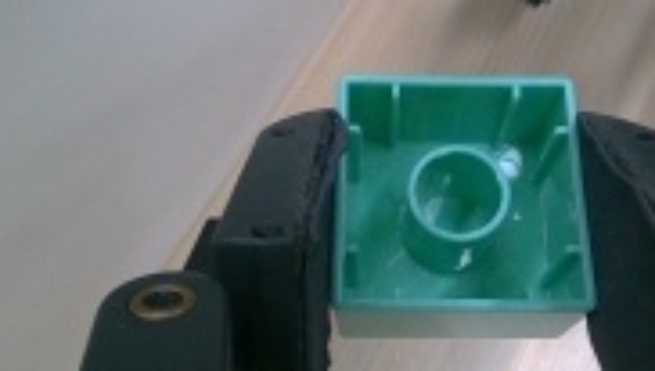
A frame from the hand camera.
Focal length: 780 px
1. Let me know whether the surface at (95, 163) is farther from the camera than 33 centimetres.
nope
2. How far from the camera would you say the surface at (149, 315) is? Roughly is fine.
around 7 centimetres
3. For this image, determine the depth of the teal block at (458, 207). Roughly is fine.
around 10 centimetres
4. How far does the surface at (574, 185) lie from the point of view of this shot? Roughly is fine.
around 9 centimetres
